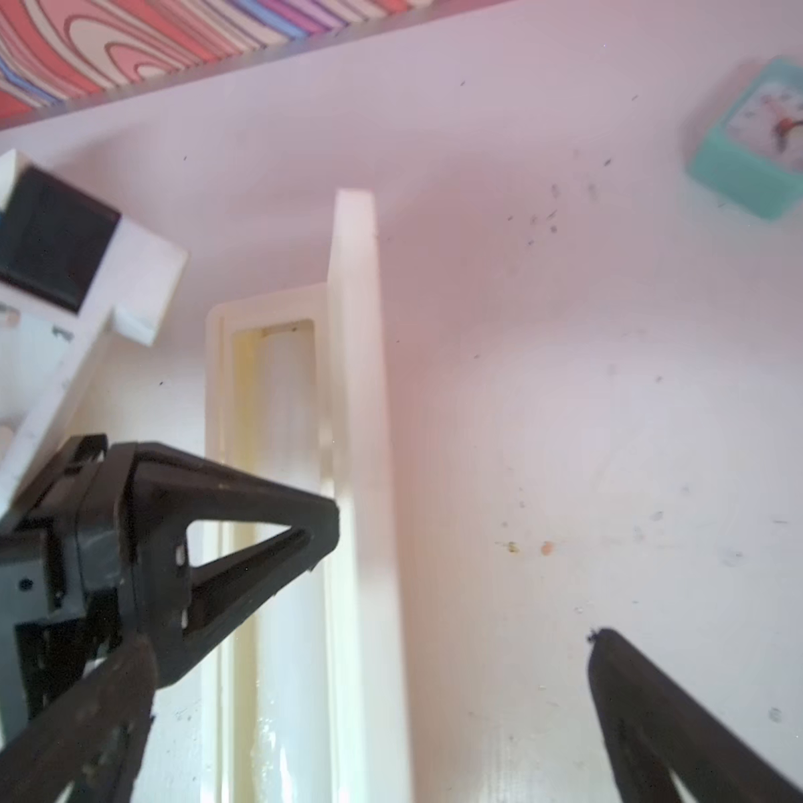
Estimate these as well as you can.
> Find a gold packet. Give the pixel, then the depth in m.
not in frame
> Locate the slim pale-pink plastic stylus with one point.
not in the image
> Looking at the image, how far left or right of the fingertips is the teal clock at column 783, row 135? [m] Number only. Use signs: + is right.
+0.242
